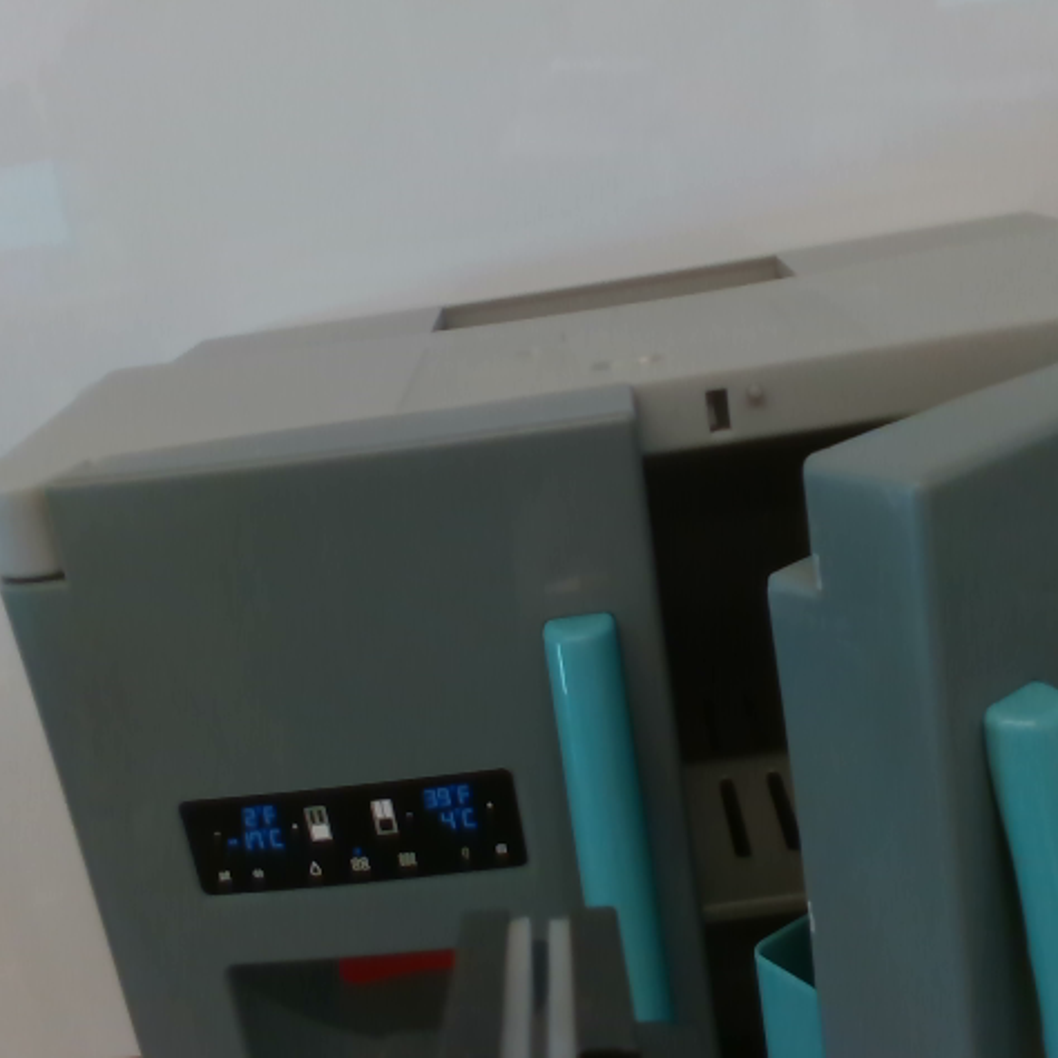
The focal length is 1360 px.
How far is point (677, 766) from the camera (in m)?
0.325
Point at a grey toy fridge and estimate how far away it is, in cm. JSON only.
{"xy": [487, 411], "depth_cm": 31.5}
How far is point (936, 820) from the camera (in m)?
0.251
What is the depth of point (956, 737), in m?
0.247
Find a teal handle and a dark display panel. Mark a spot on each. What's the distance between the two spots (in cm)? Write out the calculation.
Teal handle: pixel (603, 813), depth ≈ 31.2 cm
Dark display panel: pixel (356, 829), depth ≈ 32.7 cm
Difference in the image plane ≈ 5.9 cm
Depth difference = 32.7 - 31.2 = 1.5 cm
Distance = sqrt(difference in the image plane^2 + depth difference^2) = sqrt(5.9^2 + 1.5^2) = 6.1 cm
